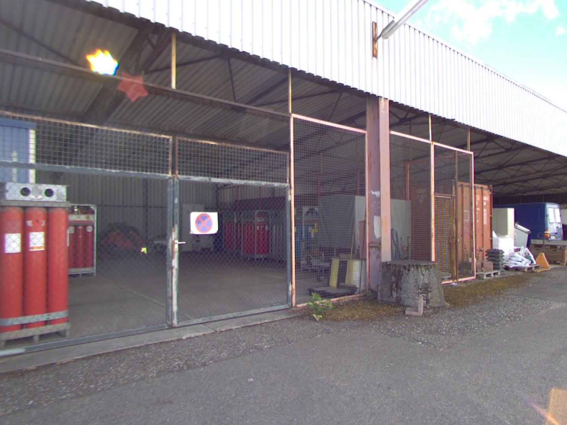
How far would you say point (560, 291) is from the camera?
822cm

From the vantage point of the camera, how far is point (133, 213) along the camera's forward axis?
1874 cm

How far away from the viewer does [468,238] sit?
11.2 meters

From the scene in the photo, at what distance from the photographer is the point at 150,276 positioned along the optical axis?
1055 cm

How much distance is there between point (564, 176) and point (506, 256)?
2034 centimetres

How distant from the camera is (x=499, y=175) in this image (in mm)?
28494

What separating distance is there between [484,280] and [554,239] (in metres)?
6.24

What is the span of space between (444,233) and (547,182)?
96.9 feet

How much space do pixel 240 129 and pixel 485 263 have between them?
938cm

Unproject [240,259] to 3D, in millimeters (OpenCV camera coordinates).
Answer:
(-1653, 1761, 15289)

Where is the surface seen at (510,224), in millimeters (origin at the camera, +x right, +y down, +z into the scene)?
(8250, 402, 13992)

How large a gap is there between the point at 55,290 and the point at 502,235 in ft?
42.3

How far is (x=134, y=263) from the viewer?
14.0 m

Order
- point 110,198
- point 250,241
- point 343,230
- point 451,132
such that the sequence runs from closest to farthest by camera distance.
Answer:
point 343,230
point 250,241
point 451,132
point 110,198

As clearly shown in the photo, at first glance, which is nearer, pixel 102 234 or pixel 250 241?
pixel 250 241

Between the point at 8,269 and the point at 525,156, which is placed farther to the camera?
the point at 525,156

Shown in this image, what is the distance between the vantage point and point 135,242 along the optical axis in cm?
1694

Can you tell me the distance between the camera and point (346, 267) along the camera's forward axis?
7.87m

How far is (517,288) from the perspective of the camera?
28.2 ft

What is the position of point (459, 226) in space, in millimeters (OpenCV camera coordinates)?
(4321, 343, 9532)

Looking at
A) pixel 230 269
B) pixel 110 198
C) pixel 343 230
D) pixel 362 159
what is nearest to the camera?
pixel 362 159

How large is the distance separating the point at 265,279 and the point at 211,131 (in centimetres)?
710
